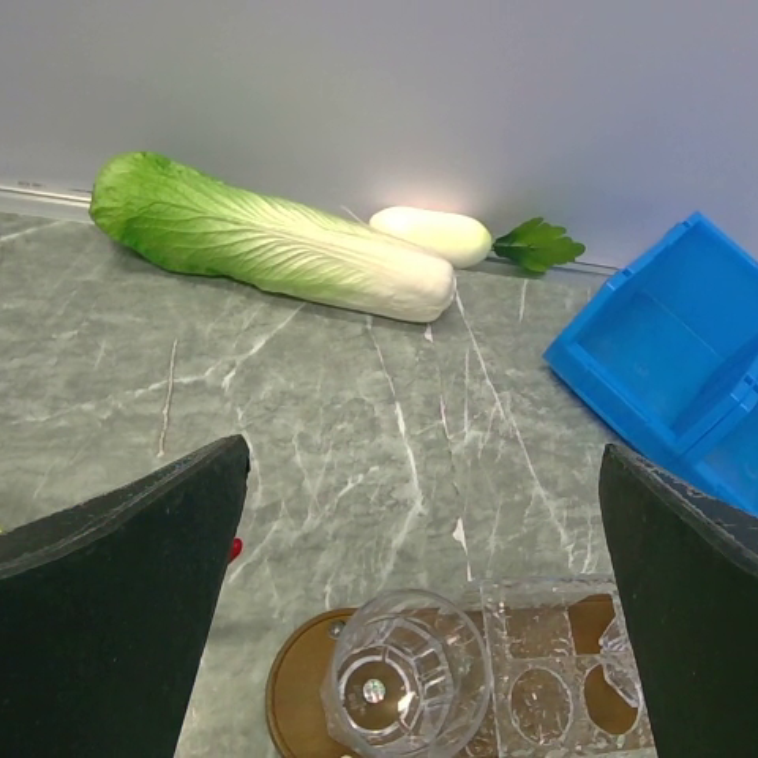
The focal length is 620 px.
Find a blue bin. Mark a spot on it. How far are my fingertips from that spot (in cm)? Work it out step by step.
Where the fingertips would meet: at (421, 456), depth ~ 14.9 cm
Blue bin: at (667, 351), depth ~ 69.2 cm
Ahead = object depth - fingertip depth = 69.2 - 14.9 = 54.3 cm
Right of the fingertips ~ 25.3 cm
Down from the fingertips ~ -5.3 cm
Straight-line distance = sqrt(ahead**2 + right**2 + down**2) = sqrt(54.3**2 + 25.3**2 + (-5.3)**2) = 60.1 cm
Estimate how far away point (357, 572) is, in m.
0.447
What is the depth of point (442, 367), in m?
0.576
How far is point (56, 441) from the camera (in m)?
0.425
